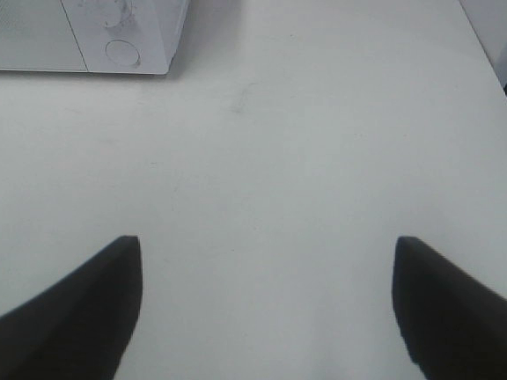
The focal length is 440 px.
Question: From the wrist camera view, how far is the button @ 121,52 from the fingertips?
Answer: 42.8 cm

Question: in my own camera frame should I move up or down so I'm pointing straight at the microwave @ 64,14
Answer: up

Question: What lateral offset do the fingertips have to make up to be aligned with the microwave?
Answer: left: 20.3 cm

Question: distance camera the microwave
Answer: 45.6 cm

